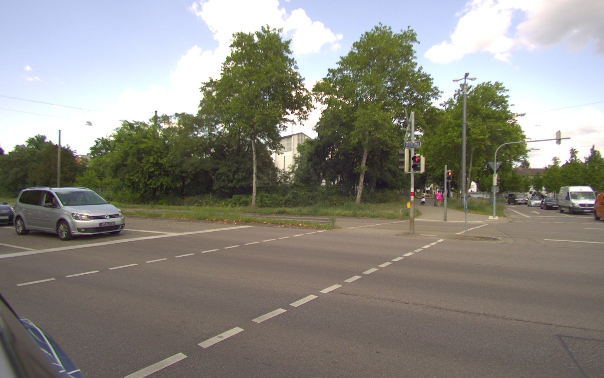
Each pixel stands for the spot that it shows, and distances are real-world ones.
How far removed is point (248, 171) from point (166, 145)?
9.19m

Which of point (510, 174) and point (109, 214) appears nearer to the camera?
point (109, 214)

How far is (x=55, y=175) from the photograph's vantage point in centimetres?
5253

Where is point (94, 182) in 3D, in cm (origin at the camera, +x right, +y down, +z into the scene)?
(-3088, -75, 4771)

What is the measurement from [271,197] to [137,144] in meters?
14.3

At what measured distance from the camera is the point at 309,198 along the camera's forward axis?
1161 inches

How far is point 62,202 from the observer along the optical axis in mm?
11527

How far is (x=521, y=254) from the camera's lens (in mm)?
7643

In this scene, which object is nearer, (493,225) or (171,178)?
(493,225)

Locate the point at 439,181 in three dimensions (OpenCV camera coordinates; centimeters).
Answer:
(3311, -150, 7296)

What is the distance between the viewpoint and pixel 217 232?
37.9 ft

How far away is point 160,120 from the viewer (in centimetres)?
3576

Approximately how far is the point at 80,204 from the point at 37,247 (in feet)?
9.29

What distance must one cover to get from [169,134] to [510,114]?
34732 mm

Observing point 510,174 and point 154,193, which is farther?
point 510,174

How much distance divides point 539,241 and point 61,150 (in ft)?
217

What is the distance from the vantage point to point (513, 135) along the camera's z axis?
3031 cm

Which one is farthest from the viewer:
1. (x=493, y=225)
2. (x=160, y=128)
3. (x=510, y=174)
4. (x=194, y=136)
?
(x=510, y=174)

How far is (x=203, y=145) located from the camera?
31176 millimetres

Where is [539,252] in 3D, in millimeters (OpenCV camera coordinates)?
(6126, 1581, 7943)

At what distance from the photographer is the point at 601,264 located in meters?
6.56

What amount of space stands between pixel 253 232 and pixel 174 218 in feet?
21.7

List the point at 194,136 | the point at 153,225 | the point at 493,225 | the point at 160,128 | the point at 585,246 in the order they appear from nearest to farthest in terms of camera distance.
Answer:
the point at 585,246
the point at 153,225
the point at 493,225
the point at 194,136
the point at 160,128
